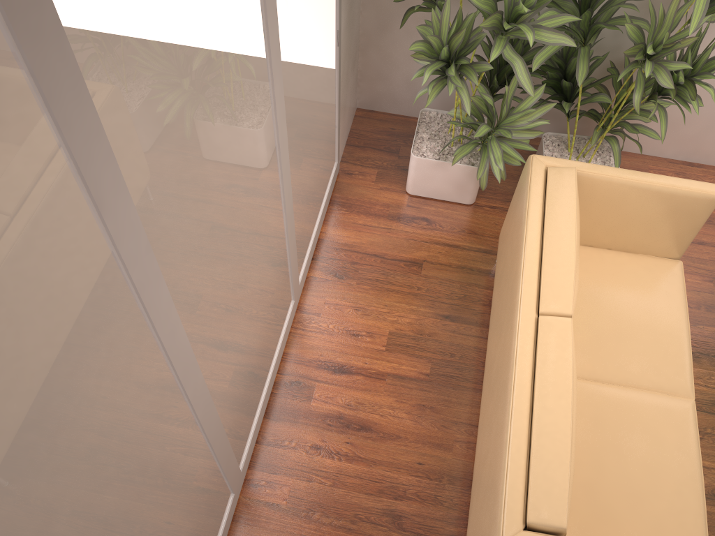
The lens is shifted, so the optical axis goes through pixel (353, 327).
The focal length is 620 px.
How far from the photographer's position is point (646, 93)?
3.33 metres

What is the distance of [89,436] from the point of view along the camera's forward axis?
1252 millimetres

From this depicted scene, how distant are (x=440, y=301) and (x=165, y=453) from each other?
77.0 inches

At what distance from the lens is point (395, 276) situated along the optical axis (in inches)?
134

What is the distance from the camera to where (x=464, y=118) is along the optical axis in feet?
11.1

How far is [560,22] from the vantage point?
262 cm

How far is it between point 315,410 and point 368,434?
0.91ft

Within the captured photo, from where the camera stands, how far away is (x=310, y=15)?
2.39m

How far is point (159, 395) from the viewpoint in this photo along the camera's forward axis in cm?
159

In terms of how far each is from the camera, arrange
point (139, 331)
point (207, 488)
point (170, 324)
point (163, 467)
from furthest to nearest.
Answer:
point (207, 488) > point (163, 467) > point (170, 324) > point (139, 331)

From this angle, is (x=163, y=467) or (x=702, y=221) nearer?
(x=163, y=467)

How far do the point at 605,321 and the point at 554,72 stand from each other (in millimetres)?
1323

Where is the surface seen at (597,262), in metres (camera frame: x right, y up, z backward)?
(1.18, 0.32, -2.98)

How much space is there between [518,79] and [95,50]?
2.09 metres

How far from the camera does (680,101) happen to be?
290cm

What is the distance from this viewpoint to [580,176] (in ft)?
9.09

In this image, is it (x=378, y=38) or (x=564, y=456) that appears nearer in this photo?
(x=564, y=456)

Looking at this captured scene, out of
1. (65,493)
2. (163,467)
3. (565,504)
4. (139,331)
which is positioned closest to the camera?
(65,493)

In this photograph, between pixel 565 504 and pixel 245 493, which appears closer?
pixel 565 504

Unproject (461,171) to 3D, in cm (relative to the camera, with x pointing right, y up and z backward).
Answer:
(62, 88, -348)

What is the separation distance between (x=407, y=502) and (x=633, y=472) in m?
0.95

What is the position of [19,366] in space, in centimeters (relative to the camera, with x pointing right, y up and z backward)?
(-53, -6, -98)

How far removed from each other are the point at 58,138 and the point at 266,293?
159 cm
